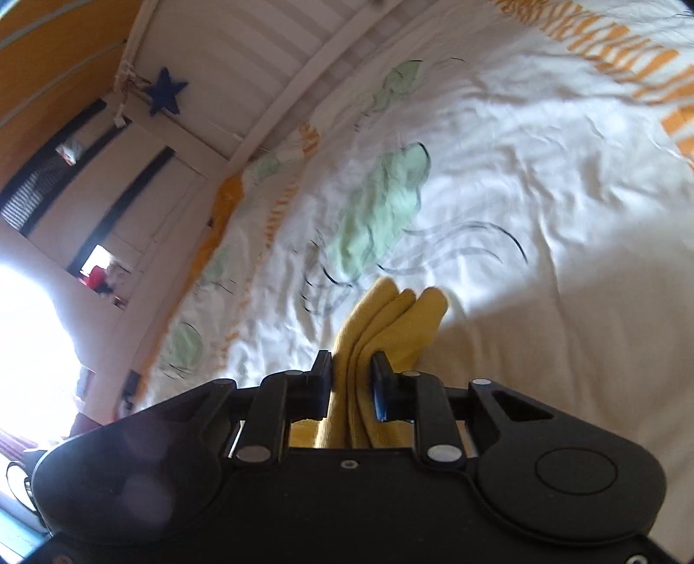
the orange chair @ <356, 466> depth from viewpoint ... Not in the image
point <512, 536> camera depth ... 0.034m
